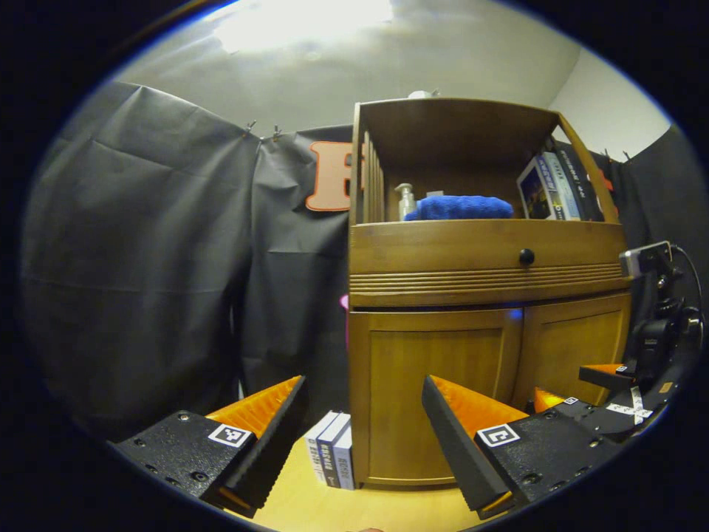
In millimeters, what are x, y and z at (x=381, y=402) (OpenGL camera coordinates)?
(41, -253, -326)

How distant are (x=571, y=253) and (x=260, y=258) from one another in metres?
0.762

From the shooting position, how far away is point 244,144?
68.6 cm

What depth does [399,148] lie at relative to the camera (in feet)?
2.052

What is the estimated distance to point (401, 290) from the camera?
33.8 centimetres

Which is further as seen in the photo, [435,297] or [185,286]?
[185,286]

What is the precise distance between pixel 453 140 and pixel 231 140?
2.345 feet

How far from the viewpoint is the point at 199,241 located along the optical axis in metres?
0.510

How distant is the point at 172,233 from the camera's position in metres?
0.437

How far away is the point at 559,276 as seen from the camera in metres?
0.267

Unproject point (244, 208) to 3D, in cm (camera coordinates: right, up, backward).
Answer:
(-34.4, 20.2, -66.4)

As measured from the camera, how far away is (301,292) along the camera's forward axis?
0.711 meters

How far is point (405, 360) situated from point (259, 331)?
1.534 feet

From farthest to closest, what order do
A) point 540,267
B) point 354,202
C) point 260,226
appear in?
point 260,226 → point 354,202 → point 540,267

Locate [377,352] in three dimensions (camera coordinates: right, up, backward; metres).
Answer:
(0.033, -0.149, -0.337)

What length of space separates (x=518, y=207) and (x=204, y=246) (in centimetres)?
92.0

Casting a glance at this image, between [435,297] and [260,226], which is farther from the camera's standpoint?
[260,226]

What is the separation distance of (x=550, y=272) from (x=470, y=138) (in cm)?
50.2

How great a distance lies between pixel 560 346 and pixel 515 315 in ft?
0.399

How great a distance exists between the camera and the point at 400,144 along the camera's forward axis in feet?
1.996

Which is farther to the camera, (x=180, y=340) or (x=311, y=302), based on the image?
(x=311, y=302)

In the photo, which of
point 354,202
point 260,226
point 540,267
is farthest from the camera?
point 260,226

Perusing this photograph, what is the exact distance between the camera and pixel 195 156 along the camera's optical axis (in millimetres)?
488
